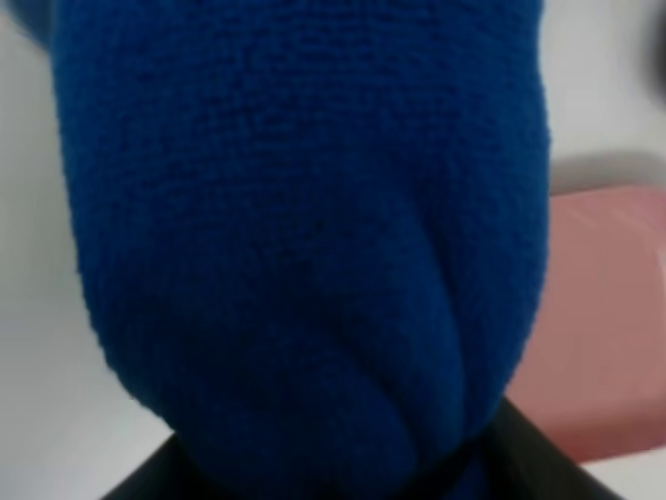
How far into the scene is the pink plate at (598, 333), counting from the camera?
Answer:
30.3cm
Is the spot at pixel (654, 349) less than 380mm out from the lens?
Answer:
yes
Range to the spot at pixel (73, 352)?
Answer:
28.9cm
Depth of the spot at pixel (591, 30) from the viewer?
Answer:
27.7cm
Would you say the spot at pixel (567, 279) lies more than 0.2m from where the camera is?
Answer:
yes
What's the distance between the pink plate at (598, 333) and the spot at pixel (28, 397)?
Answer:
26.9cm
